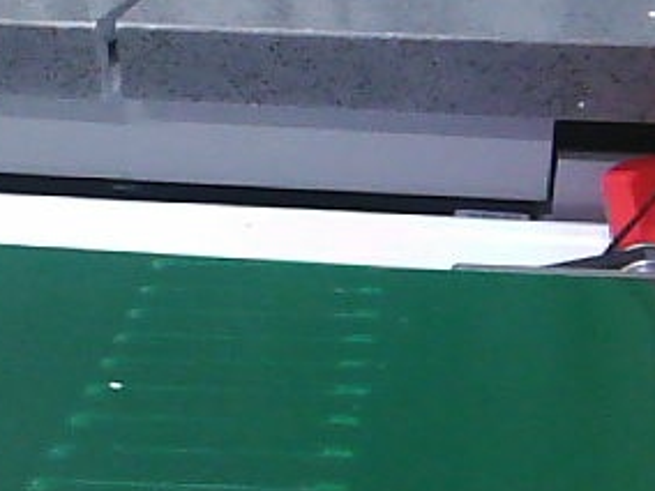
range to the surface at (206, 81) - 568 mm.
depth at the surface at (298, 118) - 579 mm.
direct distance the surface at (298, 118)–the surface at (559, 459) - 320 mm.
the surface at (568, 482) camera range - 284 mm.
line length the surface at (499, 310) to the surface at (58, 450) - 145 mm.
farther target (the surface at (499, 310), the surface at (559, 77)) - The surface at (559, 77).
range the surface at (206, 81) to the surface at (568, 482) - 339 mm.
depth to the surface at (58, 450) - 297 mm.
